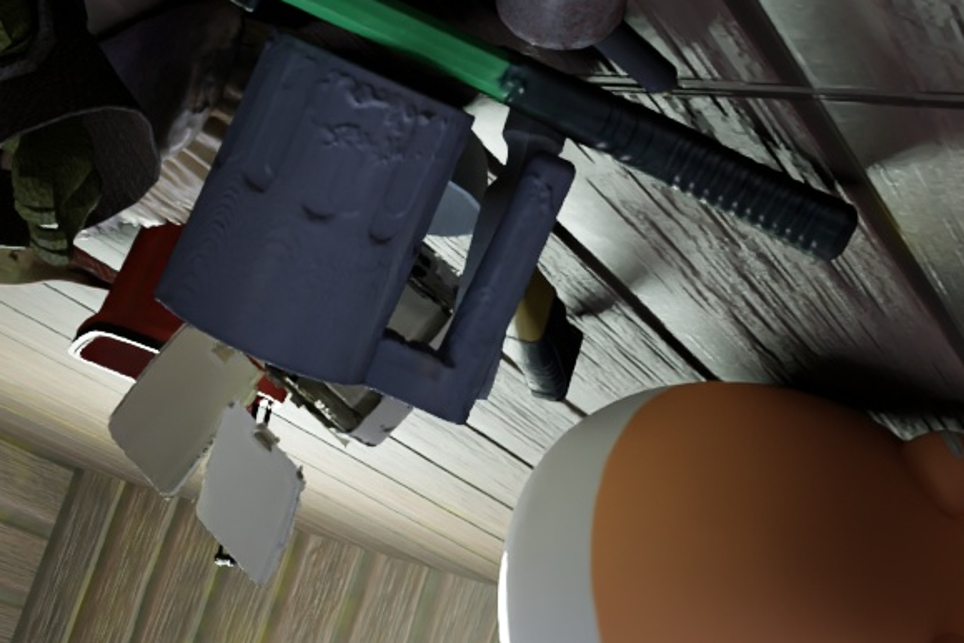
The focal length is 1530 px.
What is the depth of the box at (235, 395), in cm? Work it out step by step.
Endpoints: (444, 264), (218, 563)
True size ~ 18.3 cm
Apparent size = sqrt((444 - 218)**2 + (563 - 264)**2) = 375 px
Depth = focal length * true size / apparent size = 1530 * 18.3 / 375 = 74.7 cm
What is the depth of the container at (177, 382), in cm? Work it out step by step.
Endpoints: (116, 281), (280, 561)
True size ~ 18.9 cm
Apparent size = sqrt((280 - 116)**2 + (561 - 281)**2) = 324 px
Depth = focal length * true size / apparent size = 1530 * 18.9 / 324 = 89.2 cm
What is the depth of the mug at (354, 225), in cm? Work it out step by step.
Endpoints: (208, 172), (522, 297)
True size ~ 12.1 cm
Apparent size = sqrt((522 - 208)**2 + (297 - 172)**2) = 338 px
Depth = focal length * true size / apparent size = 1530 * 12.1 / 338 = 54.8 cm
